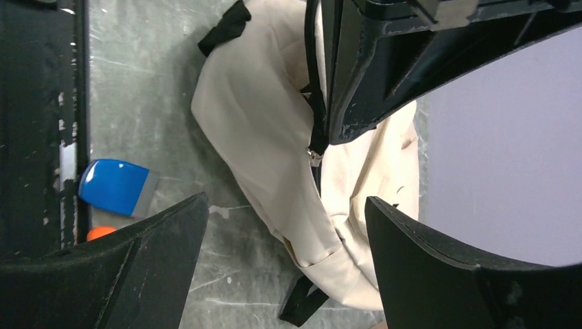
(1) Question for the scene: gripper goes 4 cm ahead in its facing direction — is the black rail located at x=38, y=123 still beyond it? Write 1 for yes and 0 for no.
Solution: 1
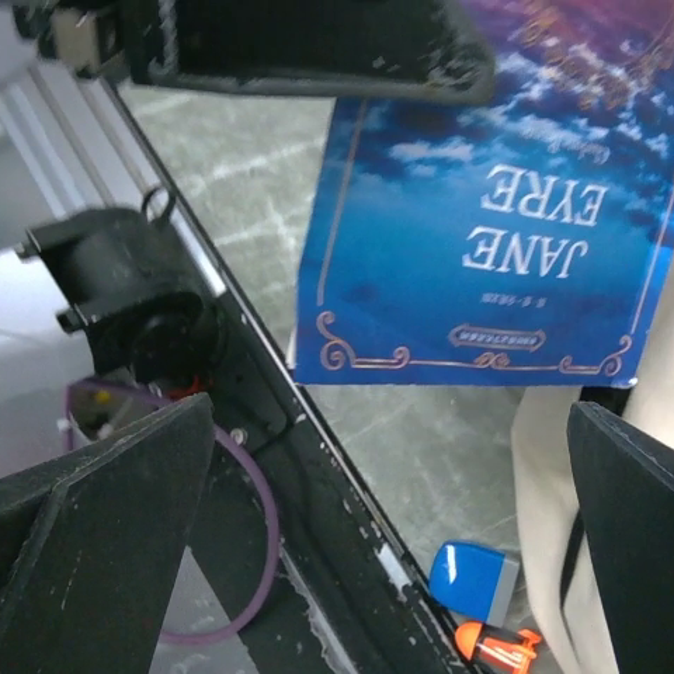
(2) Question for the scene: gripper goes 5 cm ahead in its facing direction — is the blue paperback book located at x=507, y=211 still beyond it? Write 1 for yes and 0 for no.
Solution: 1
